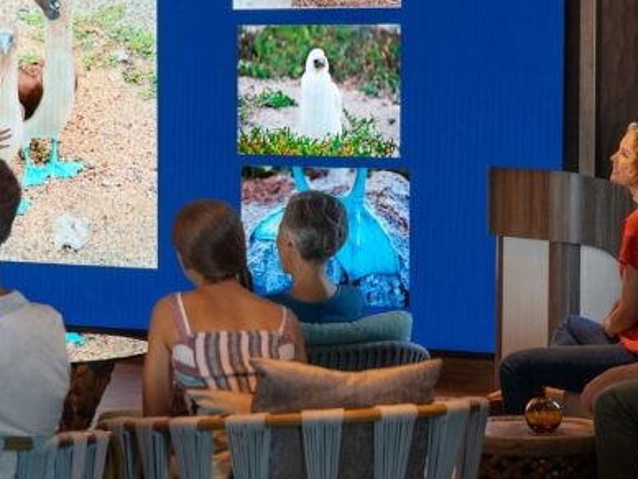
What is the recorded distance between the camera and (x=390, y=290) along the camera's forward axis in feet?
31.7

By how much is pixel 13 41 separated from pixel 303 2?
1.87 m

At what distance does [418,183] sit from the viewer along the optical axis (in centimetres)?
957

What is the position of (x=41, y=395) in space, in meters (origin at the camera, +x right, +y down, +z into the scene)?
(-0.60, 0.34, 3.93)

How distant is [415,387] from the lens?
417cm

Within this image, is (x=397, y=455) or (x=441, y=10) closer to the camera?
(x=397, y=455)

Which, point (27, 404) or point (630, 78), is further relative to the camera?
point (630, 78)

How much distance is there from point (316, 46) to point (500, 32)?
101 centimetres

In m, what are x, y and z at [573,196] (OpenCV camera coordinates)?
(1.02, -0.17, 7.32)

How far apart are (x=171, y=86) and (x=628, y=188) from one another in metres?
3.56

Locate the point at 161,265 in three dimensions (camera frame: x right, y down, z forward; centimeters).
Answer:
(-89, 15, 1022)

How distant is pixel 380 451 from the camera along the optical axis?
4058 mm

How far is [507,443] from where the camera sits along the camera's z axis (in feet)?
17.2

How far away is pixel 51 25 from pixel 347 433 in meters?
6.74

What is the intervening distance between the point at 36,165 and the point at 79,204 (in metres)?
0.35

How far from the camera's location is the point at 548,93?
9350mm

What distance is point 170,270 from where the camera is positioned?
1022 cm

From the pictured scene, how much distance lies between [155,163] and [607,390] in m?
5.40

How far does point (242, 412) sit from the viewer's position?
438 centimetres

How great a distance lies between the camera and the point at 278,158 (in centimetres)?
982

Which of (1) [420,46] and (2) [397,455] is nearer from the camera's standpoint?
(2) [397,455]
